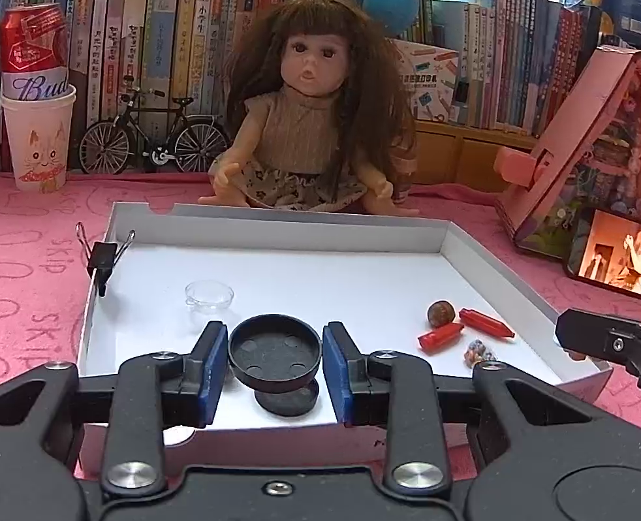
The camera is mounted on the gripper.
the can near x=33, y=46 vs the phone near x=632, y=257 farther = The phone.
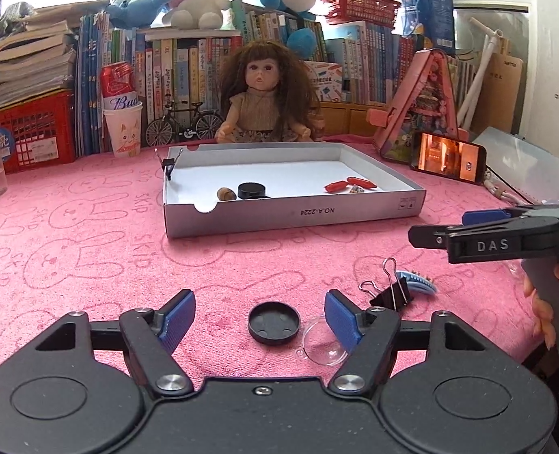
the pink bunny-print cloth near x=62, y=250 vs the round black plastic cap near x=274, y=323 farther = The pink bunny-print cloth.
